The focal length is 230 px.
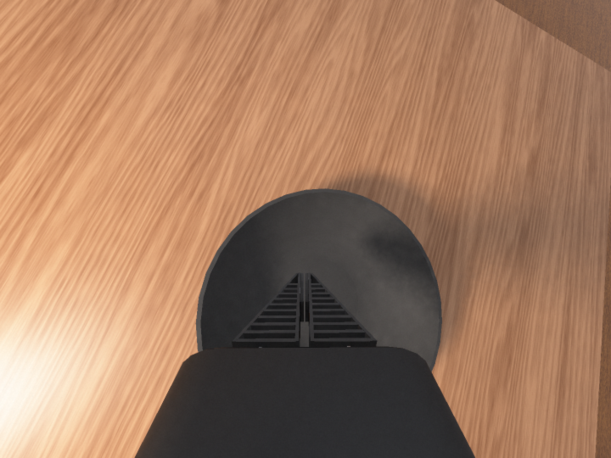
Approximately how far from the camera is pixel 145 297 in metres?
0.191

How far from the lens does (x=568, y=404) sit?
0.853 feet

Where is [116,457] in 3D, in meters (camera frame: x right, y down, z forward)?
(-0.141, 0.171, 0.172)

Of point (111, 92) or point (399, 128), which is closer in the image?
point (111, 92)

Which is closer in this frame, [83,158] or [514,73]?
[83,158]

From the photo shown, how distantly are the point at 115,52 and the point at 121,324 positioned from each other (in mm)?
247

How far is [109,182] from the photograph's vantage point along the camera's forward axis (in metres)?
0.198

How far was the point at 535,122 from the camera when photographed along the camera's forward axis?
0.318 m

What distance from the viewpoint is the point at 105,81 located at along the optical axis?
0.210 metres

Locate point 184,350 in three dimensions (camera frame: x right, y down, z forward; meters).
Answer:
(-0.101, 0.101, 0.191)

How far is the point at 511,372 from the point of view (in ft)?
0.824

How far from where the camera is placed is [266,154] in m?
0.231

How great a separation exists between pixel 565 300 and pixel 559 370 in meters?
0.081

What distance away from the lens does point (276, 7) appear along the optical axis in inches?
10.24

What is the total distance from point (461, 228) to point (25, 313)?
40.8 centimetres

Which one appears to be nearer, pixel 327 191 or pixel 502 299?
pixel 327 191

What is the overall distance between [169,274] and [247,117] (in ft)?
0.547
